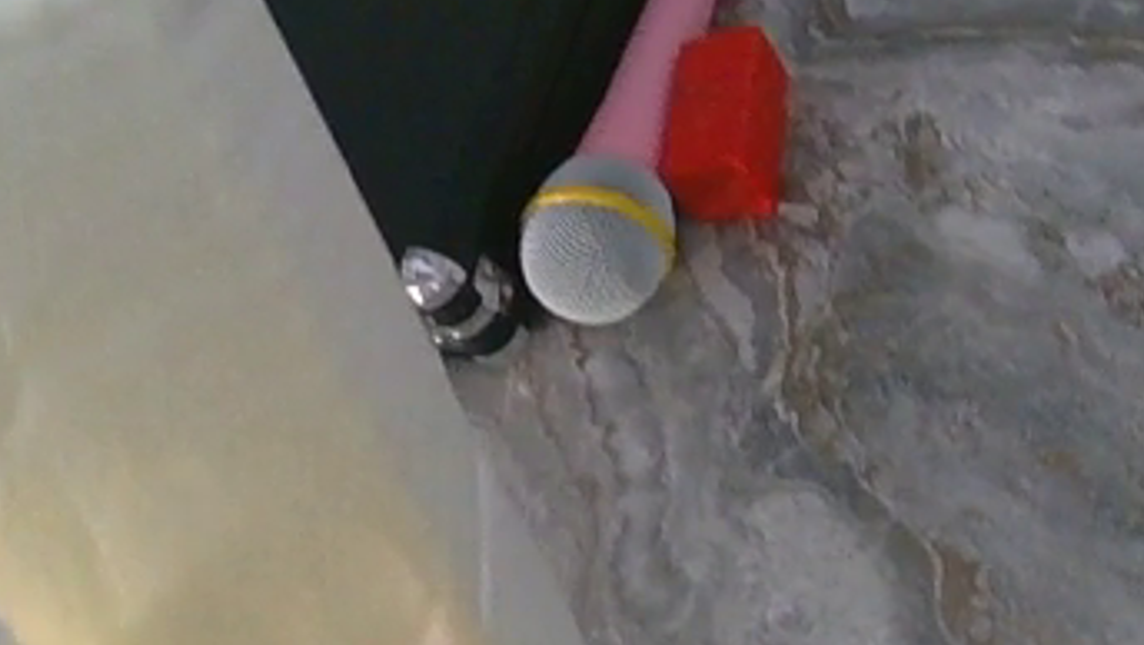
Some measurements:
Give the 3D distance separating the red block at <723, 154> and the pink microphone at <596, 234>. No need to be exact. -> 5cm
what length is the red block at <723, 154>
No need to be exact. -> 7cm
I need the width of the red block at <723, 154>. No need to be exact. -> 4cm
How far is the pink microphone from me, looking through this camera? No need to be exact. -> 42cm
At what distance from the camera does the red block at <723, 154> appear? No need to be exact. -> 42cm
